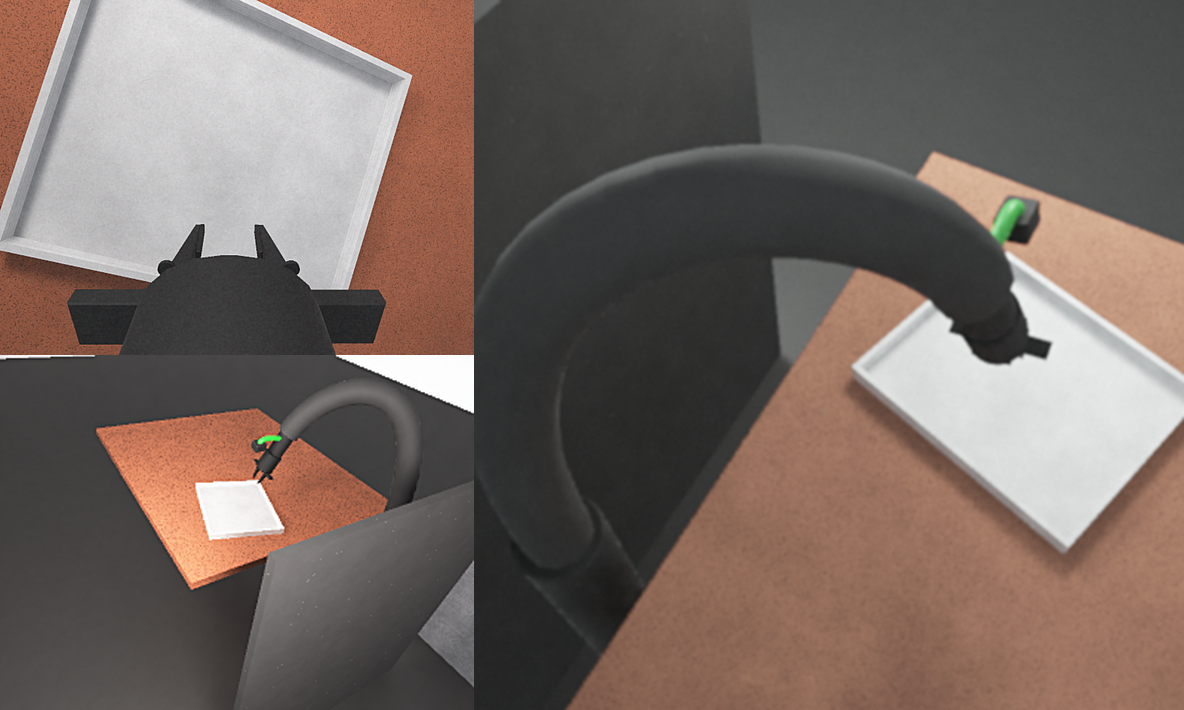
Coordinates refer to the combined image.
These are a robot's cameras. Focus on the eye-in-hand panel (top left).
- Pixel <408, 285> and pixel <81, 171>: which one is nearer to the camera?
- Pixel <81, 171>
- What's the distance to the tray near <201, 139> from the camera position (centimeters)?
- Around 24.0 cm
- Tell me the distance between the camera and pixel <30, 178>. I need it in centimeters.
- Around 21.0 cm
- The tray near <201, 139> is how far from pixel <75, 226> (centimeters)?
- Around 12.0 cm
